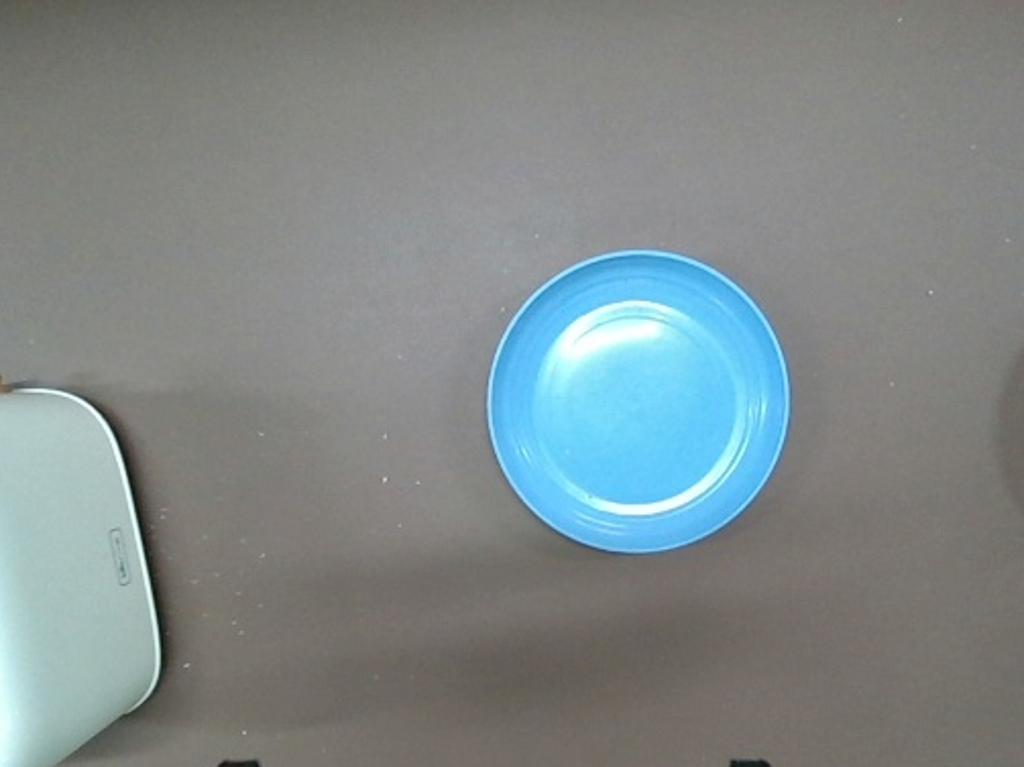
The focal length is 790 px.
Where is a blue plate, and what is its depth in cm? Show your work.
Pixel: (638, 389)
Opposite edges: (495, 449), (781, 354)
Size in the image = sqrt((781 - 495)**2 + (449 - 354)**2) = 301 px
Real size ~ 19.8 cm
Depth = focal length * real size / size in the image = 790 * 19.8 / 301 = 52.0 cm
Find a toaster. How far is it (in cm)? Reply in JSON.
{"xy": [23, 613], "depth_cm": 41.5}
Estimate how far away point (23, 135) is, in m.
0.517
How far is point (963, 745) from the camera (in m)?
0.573
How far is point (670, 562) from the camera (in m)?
0.556
